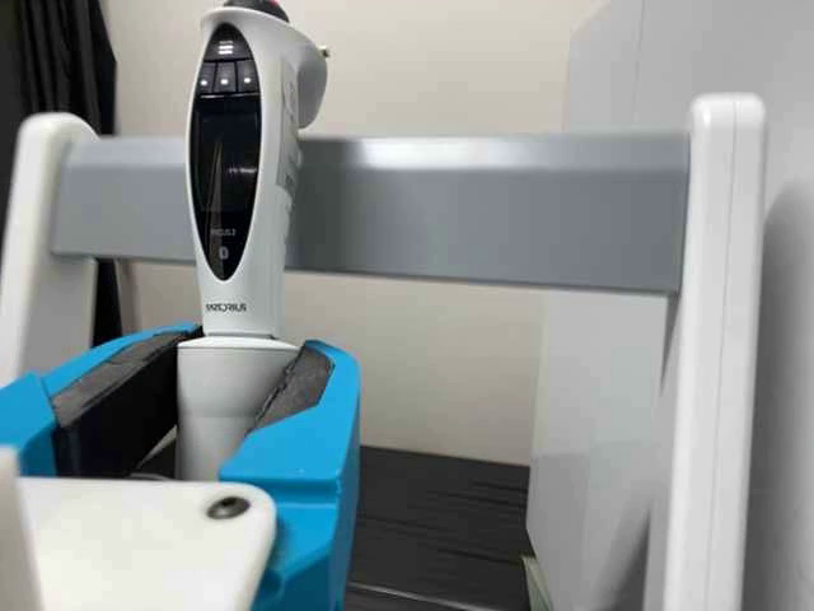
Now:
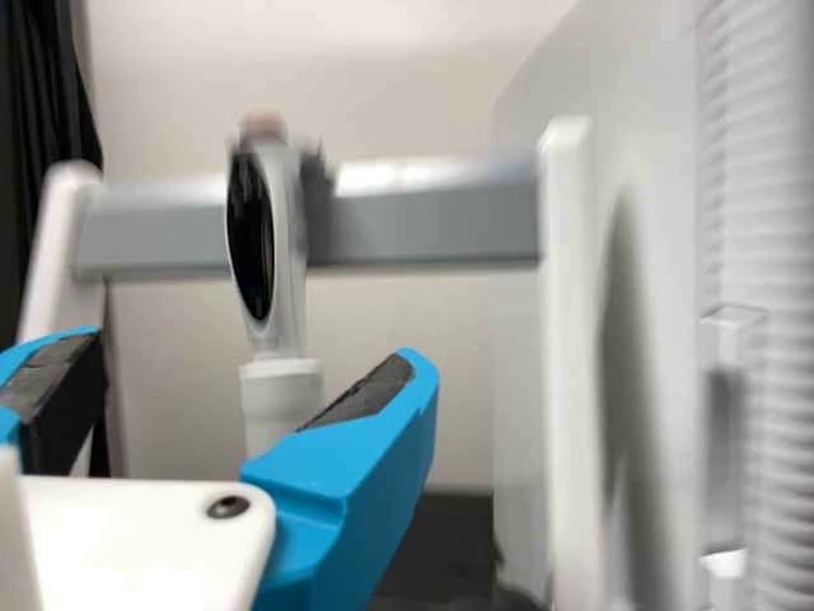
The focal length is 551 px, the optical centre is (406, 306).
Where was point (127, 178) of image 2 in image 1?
[142, 93]
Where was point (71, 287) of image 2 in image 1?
[50, 261]
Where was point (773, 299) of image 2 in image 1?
out of view
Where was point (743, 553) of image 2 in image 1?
out of view
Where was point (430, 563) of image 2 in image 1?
[454, 540]
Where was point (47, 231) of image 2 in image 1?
[17, 192]
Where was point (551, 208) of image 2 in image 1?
[703, 217]
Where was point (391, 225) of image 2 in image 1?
[462, 221]
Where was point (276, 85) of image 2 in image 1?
out of view
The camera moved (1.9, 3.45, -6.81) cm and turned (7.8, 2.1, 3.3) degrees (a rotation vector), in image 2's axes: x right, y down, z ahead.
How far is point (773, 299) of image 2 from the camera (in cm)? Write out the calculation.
Match in image 1: out of view, so can't triangulate
Depth by eye ≈ 17.1 cm
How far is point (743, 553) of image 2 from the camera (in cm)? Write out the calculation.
Match in image 1: out of view, so can't triangulate
Depth by eye ≈ 18.7 cm
